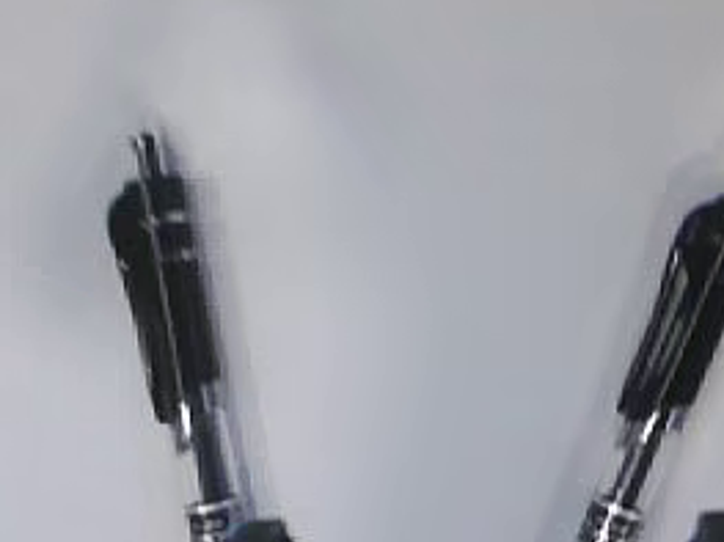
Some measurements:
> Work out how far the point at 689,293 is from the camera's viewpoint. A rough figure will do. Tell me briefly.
Estimated at 0.26 metres.
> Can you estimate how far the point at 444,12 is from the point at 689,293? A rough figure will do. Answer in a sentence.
I get 0.08 metres.
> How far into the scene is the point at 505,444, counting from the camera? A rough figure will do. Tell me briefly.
Close to 0.27 metres.
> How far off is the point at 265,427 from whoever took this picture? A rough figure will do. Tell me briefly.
Roughly 0.28 metres from the viewpoint.
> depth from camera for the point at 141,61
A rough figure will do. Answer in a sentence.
The depth is 0.28 metres.
